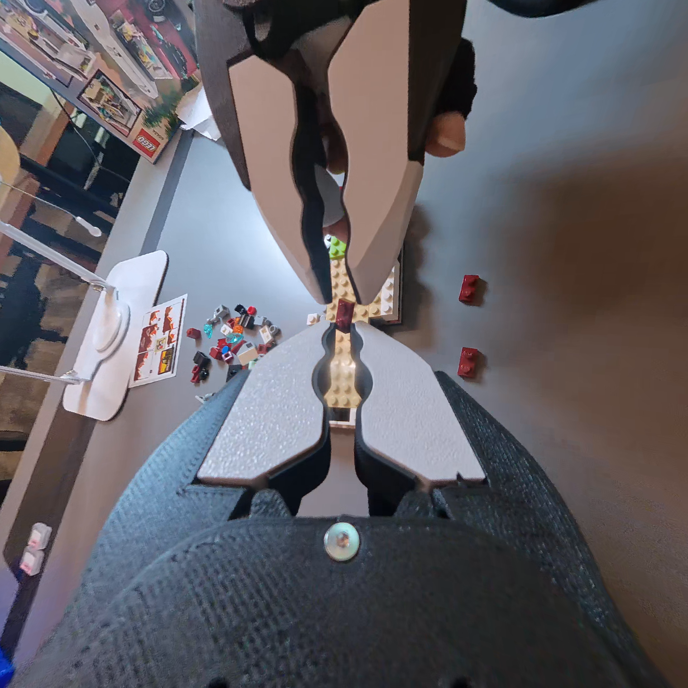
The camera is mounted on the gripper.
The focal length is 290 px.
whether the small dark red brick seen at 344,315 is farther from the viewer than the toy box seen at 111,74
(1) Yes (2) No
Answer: 2
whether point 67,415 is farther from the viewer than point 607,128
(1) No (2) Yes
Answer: 2
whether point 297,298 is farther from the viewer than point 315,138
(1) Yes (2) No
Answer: 1
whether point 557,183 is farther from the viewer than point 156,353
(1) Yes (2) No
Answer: 2
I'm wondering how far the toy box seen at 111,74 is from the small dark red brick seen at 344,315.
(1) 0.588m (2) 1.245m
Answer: 1
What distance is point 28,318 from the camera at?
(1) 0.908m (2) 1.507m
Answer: 2
